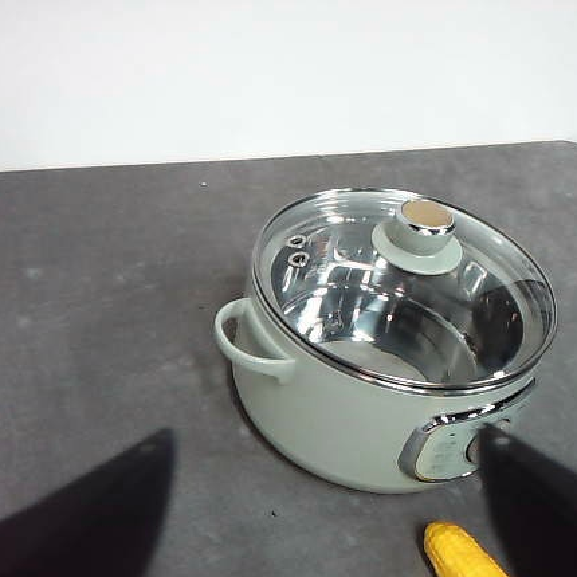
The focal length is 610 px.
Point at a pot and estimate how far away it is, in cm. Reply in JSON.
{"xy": [395, 321], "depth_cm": 59.3}
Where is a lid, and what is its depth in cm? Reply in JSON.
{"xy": [473, 316], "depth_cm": 55.8}
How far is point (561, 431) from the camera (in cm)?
58.0
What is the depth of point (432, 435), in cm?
41.0
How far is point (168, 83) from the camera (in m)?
0.754
